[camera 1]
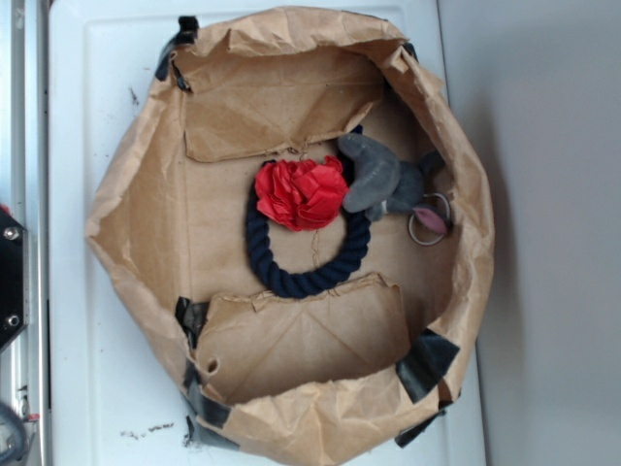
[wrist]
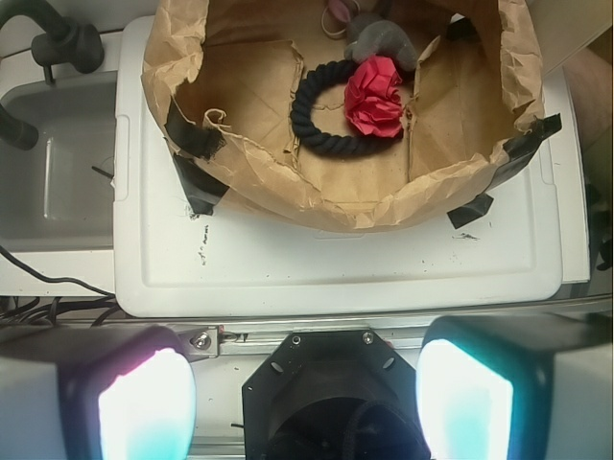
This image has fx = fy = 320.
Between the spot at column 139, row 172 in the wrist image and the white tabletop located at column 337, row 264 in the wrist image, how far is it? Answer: They're about 8.0 inches apart.
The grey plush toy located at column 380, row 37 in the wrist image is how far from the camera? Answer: Somewhere near 9.7 inches.
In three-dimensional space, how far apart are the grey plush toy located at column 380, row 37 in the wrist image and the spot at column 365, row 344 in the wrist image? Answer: Somewhere around 9.8 inches.
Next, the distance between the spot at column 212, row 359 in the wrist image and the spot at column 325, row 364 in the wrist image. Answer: Close to 4.2 inches.
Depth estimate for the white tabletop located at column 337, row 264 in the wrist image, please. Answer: 11.2 inches.
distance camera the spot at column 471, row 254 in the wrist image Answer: Close to 11.1 inches.
